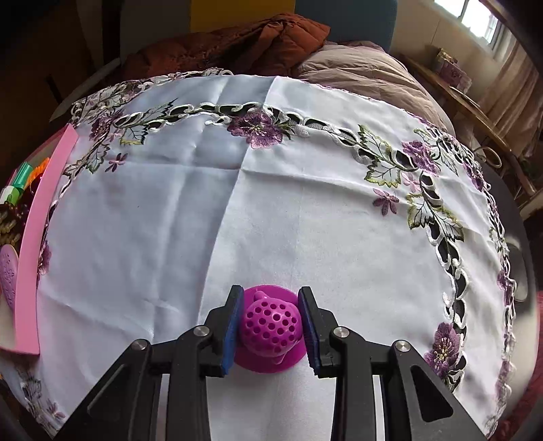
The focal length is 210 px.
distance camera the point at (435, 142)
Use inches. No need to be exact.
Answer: about 9 in
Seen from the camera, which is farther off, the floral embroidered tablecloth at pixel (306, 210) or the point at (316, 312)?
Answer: the floral embroidered tablecloth at pixel (306, 210)
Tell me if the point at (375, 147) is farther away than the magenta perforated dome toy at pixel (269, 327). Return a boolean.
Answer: true
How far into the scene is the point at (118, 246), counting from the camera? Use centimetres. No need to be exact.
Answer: about 13 cm
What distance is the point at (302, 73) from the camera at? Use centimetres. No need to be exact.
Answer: about 36 cm
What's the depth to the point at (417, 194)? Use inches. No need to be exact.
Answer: about 7 in
